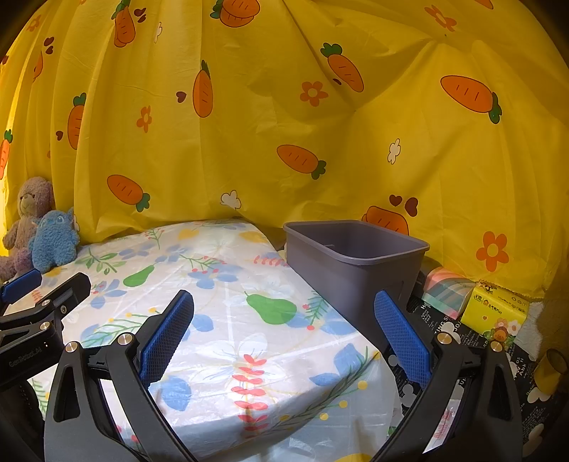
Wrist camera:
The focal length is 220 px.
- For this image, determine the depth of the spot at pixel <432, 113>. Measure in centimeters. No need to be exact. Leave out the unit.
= 37
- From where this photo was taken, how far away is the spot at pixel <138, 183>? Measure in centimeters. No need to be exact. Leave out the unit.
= 56
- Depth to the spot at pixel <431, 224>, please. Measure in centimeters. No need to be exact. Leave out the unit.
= 46
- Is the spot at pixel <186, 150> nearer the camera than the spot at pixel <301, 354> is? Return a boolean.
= false
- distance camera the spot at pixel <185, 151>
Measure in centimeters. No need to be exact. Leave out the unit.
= 50
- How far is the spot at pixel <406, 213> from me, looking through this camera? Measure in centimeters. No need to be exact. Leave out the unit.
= 53
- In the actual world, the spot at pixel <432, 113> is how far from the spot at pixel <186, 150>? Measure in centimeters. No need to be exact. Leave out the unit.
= 62
